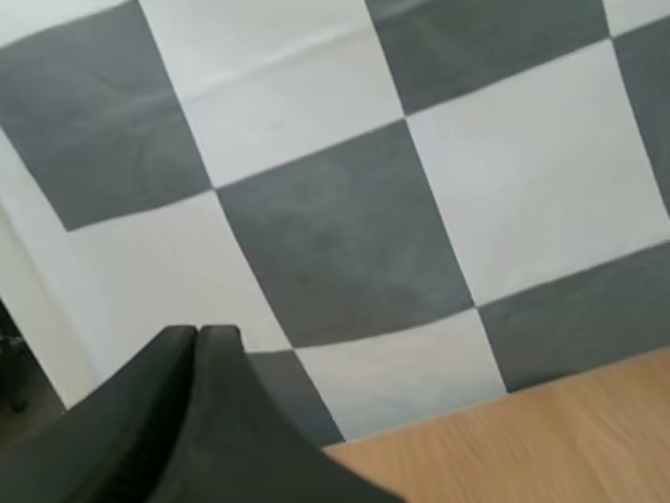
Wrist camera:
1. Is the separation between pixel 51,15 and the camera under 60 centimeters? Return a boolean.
true
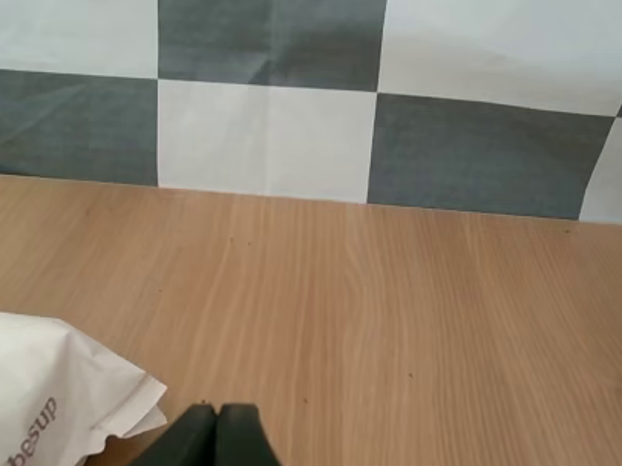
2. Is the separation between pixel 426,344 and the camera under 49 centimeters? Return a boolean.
true
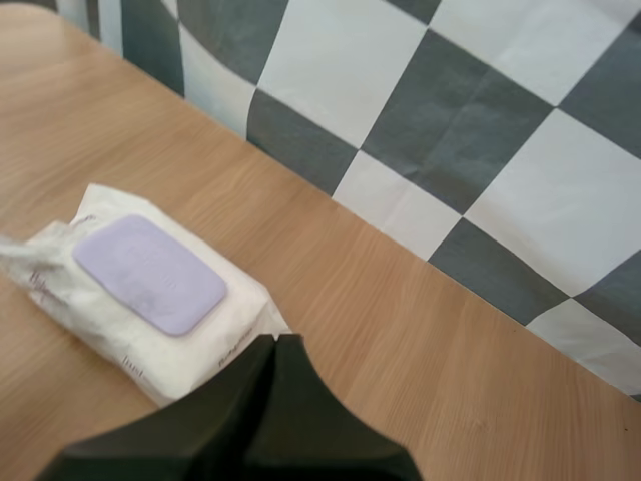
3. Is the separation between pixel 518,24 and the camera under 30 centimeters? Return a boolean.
false
